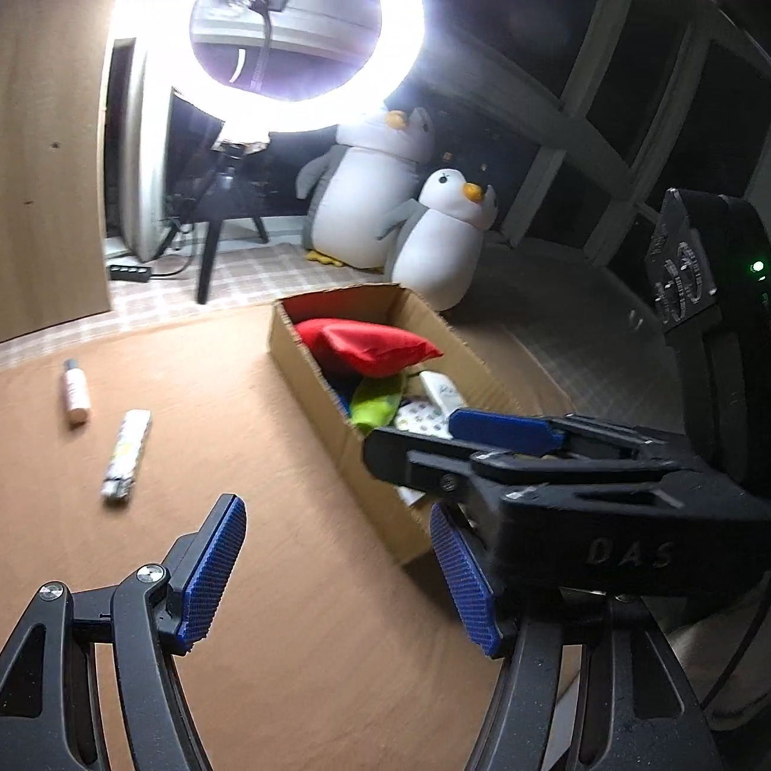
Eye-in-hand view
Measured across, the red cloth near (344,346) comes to 4.5 centimeters.
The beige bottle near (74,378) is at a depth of 27.5 centimeters.
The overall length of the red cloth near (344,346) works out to 11.8 centimeters.
